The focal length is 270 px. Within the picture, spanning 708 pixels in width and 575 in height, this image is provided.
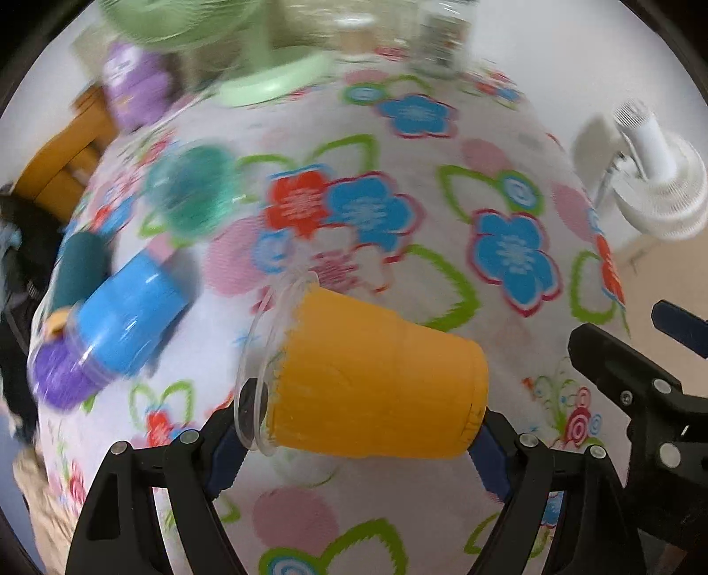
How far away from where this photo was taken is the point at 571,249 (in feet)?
0.558

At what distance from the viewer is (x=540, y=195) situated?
18.6 cm

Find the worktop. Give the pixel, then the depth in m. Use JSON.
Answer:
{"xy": [442, 274], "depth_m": 0.170}

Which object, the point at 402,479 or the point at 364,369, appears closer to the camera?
the point at 364,369

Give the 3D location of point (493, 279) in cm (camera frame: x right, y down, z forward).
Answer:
(9.2, -1.9, 16.7)

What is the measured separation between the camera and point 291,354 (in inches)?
2.95

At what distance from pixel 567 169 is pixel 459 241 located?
185mm

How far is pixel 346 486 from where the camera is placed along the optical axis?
0.451 ft

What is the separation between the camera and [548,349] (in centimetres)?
15.1

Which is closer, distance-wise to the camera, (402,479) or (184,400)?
(402,479)

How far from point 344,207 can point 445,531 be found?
0.236m

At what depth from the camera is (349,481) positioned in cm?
13.9

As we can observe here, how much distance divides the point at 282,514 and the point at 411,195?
0.790ft

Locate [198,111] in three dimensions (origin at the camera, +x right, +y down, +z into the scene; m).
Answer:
(-0.224, -0.279, 0.261)

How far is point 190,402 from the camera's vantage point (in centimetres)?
15.6

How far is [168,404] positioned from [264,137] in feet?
0.836

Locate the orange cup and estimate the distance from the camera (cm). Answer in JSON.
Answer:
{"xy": [375, 376], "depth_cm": 7.8}

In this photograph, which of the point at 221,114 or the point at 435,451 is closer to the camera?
the point at 435,451

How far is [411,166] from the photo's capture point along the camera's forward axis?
0.646 ft
